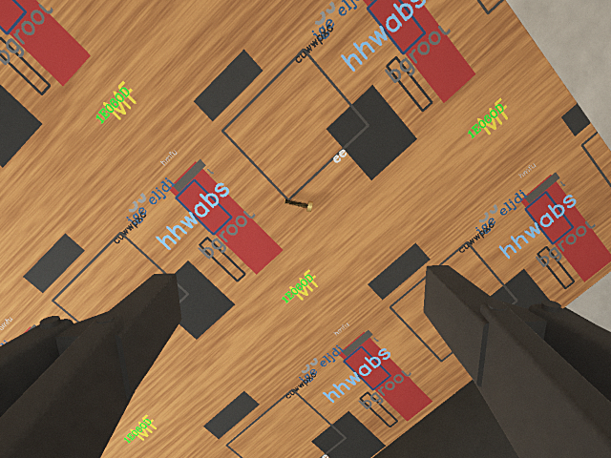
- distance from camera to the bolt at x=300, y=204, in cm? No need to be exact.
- Approximately 24 cm.
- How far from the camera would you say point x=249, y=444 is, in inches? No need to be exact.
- Roughly 11 in from the viewpoint.
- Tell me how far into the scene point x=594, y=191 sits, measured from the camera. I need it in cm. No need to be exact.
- Approximately 25 cm.
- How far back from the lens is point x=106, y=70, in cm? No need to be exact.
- Estimated at 22 cm.
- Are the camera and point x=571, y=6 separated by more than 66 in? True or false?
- False
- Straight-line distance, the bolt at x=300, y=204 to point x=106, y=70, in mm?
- Best guess: 150 mm.
